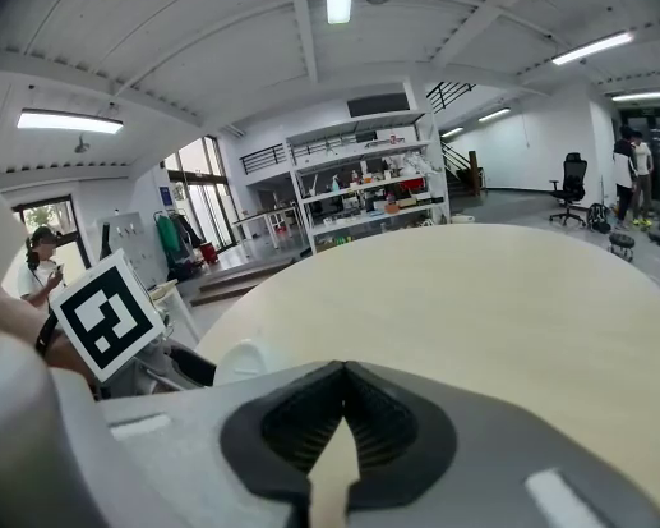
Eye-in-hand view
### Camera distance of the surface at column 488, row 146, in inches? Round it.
Approximately 160 inches.

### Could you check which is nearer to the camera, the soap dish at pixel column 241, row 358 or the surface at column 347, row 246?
The soap dish at pixel column 241, row 358.

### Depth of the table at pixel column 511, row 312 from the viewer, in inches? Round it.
Approximately 8 inches.

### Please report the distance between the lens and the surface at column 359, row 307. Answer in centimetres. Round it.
Approximately 37 centimetres.

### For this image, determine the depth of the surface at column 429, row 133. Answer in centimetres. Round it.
Approximately 222 centimetres.

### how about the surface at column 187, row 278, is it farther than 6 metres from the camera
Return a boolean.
False

